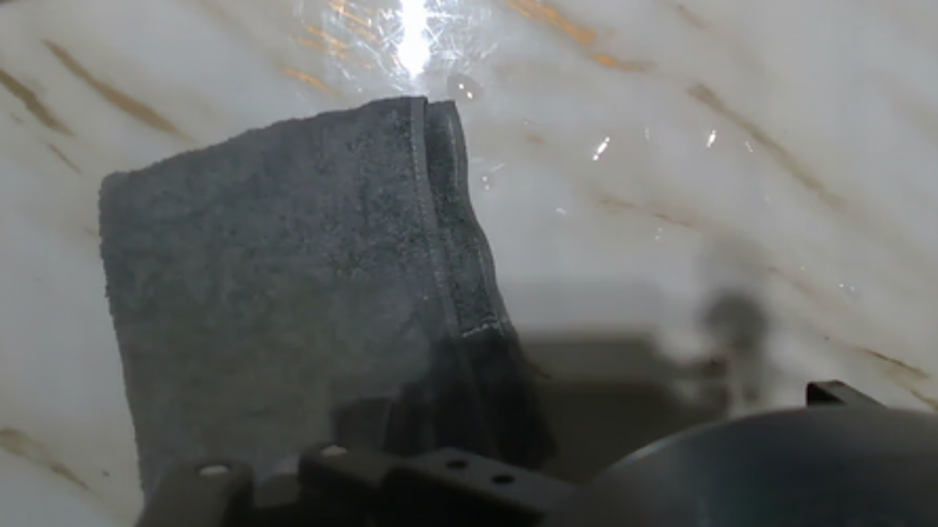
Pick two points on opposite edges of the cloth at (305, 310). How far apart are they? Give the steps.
Real span ≈ 16.0 cm
Endpoints: (119, 344), (492, 276)
Apparent span = √((492 - 119)² + (344 - 276)²) = 379 px
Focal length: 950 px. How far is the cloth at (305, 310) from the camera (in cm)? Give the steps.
Distance = focal length · real span / apparent span = 950 · 16.0 / 379 = 40.1 cm
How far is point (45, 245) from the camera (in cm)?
43.1
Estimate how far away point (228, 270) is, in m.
0.387
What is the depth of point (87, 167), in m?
0.430
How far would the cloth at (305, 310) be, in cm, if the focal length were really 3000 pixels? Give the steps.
Distance = focal length · real span / apparent span = 3000 · 16.0 / 379 = 126.6 cm
